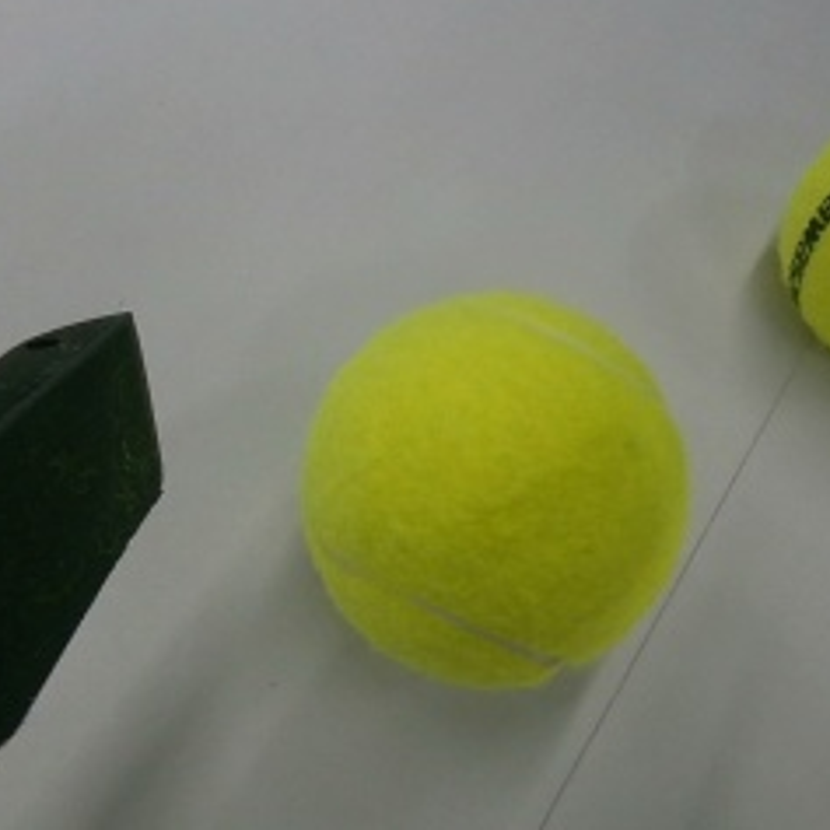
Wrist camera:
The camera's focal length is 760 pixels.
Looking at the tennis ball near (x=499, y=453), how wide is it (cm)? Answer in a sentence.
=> The width of the tennis ball near (x=499, y=453) is 6.0 cm.
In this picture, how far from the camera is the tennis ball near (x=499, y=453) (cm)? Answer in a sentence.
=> The camera is separated from the tennis ball near (x=499, y=453) by 10.3 cm.
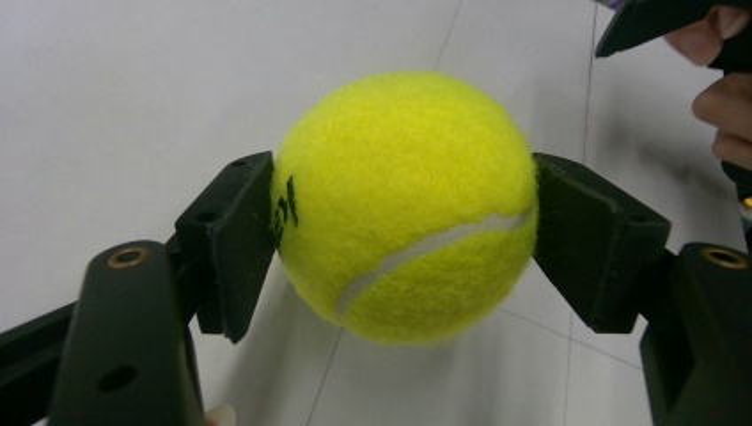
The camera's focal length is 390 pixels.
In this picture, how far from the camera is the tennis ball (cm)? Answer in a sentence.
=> The camera is separated from the tennis ball by 7.3 cm.
